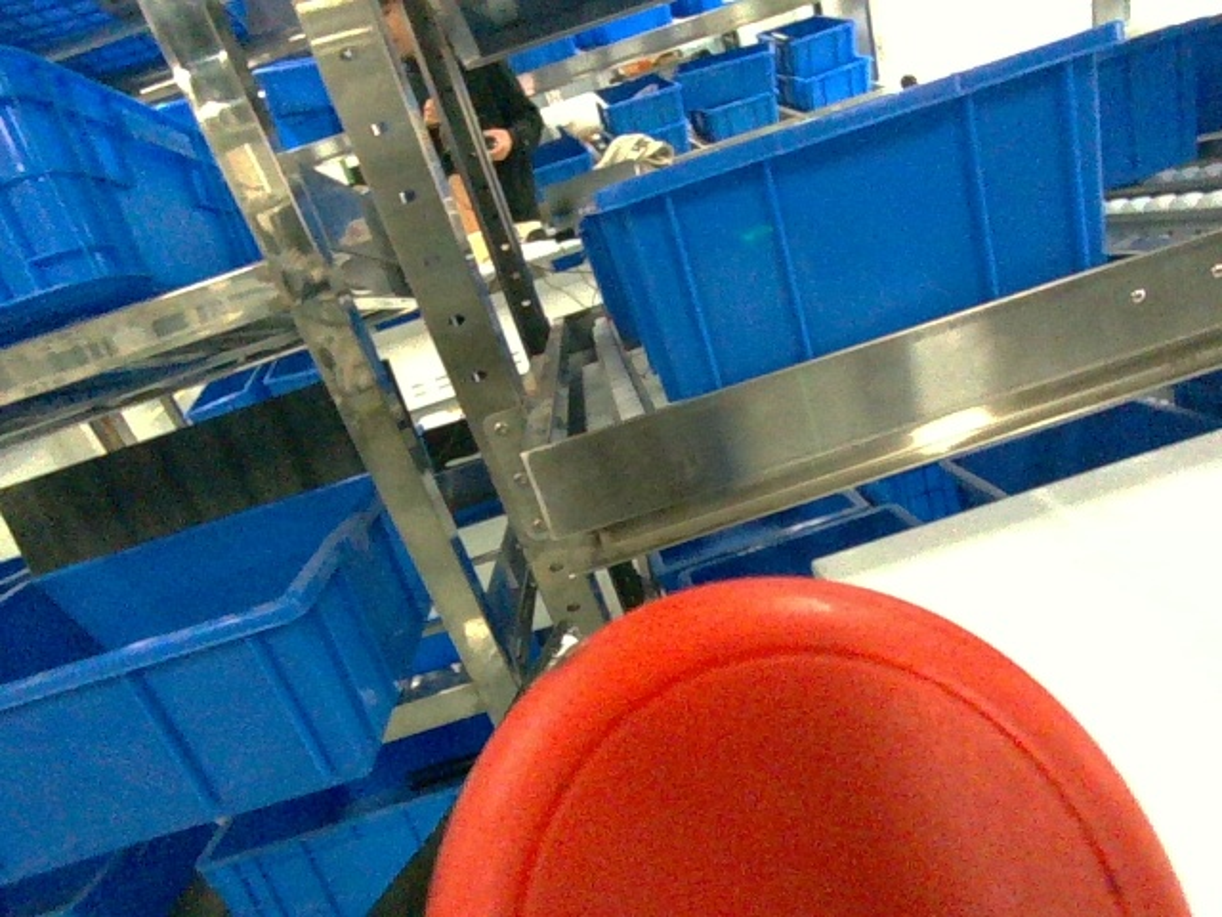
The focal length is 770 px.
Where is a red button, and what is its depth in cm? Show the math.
Pixel: (823, 765)
Opposite edges: (485, 746), (1096, 746)
Size in pixels = 1096 - 485 = 611 px
True size ≈ 7.0 cm
Depth = focal length * true size / size in pixels = 770 * 7.0 / 611 = 8.8 cm
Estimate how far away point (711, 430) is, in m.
0.52
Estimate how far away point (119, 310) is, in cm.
54.1
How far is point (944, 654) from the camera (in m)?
0.09
